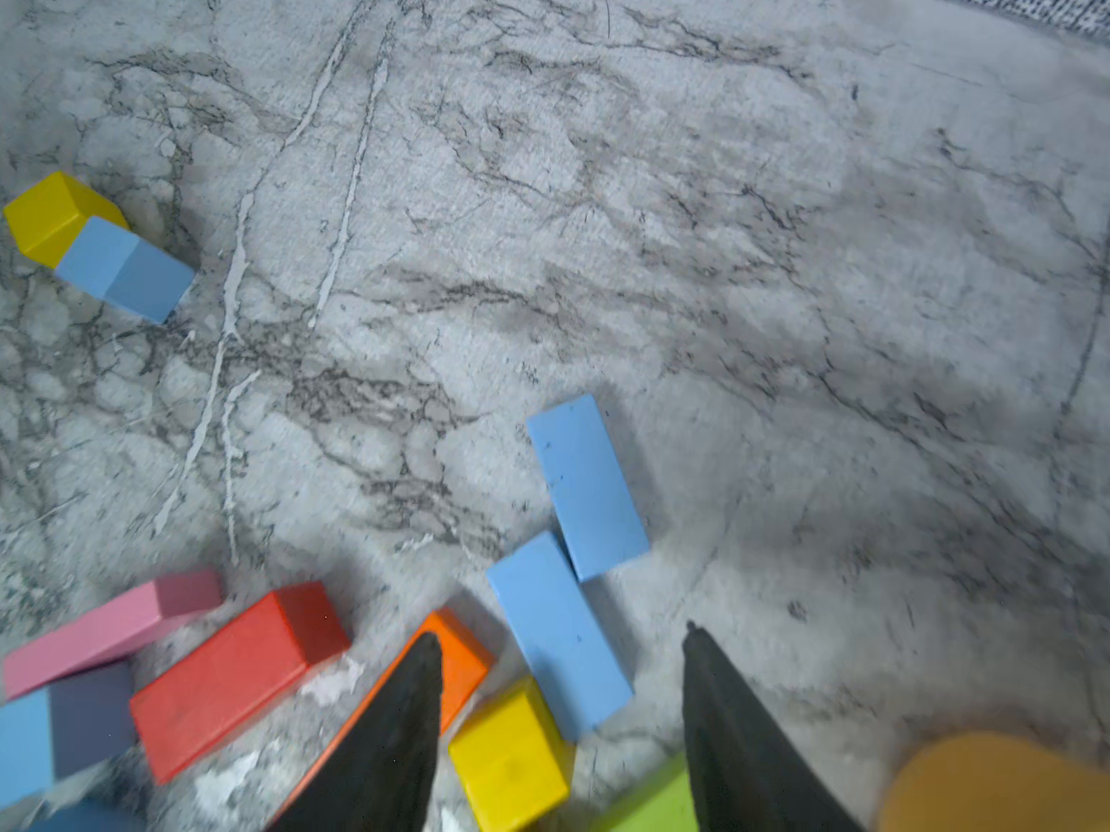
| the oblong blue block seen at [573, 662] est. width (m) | 0.03 |
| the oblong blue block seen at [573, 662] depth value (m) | 0.17 |
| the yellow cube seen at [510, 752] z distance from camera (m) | 0.15 |
